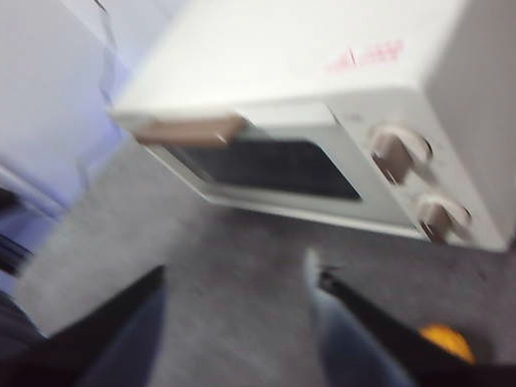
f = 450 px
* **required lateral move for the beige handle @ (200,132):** left
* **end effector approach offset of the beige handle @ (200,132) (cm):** 22
